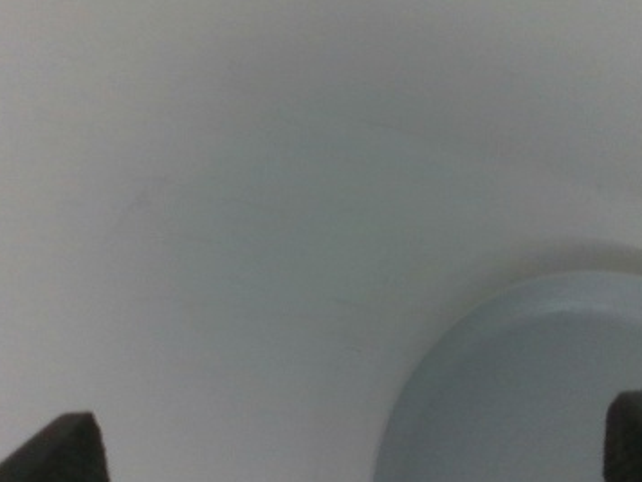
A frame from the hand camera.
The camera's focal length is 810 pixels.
Could you estimate how far the point at column 363, row 291 is from the camera? [mm] Number only.
Answer: 312
Find the real distance, not the image one, between the point at column 163, row 92 and the point at column 363, row 291. [mm] Number only.
Answer: 112
Where along the depth axis is the point at column 323, row 235, counting from the camera? [mm] Number only.
Answer: 317
Range to the point at column 208, row 8? [mm] Number only.
Answer: 341
